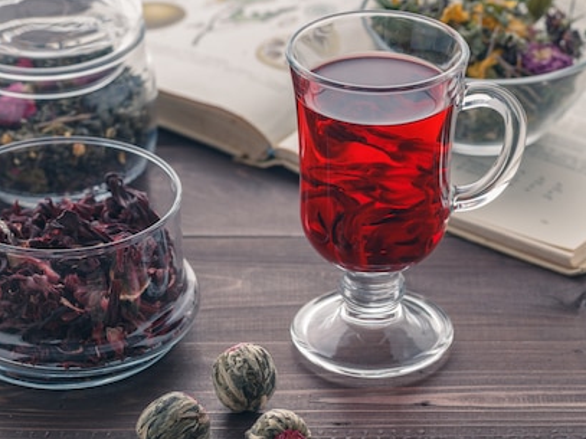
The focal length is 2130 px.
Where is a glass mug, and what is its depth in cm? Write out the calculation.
Position in the image: (385, 180)
Edges: (370, 379), (396, 13)
Size in pixels = sqrt((396 - 370)^2 + (379 - 13)^2) = 367 px
True size ≈ 14.9 cm
Distance from the camera = focal length * true size / size in pixels = 2130 * 14.9 / 367 = 86.5 cm
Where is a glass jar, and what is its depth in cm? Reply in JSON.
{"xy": [46, 43], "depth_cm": 97.3}
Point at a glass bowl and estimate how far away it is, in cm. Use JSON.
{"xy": [66, 264], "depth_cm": 83.3}
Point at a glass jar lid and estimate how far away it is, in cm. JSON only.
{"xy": [42, 5], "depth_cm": 98.9}
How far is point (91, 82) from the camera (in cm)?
98.0
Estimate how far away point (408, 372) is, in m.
0.871
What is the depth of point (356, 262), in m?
0.866
